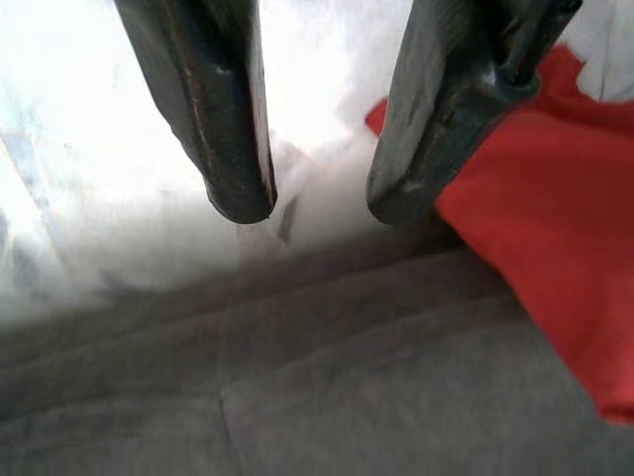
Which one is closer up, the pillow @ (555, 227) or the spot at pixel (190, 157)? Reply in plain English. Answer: The spot at pixel (190, 157) is closest.
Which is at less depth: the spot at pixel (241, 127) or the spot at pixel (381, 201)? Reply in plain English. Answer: The closer one is the spot at pixel (241, 127).
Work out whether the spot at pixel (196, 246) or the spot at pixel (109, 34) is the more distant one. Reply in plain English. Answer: Looks like the spot at pixel (196, 246).
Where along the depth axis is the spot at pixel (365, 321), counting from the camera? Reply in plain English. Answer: That's 442 millimeters.
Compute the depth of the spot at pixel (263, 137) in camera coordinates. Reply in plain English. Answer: It's about 71 millimeters away.
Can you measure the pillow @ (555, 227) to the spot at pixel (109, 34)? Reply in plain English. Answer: Around 637 millimeters.
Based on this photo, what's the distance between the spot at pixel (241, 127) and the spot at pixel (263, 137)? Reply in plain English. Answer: Roughly 10 millimeters.
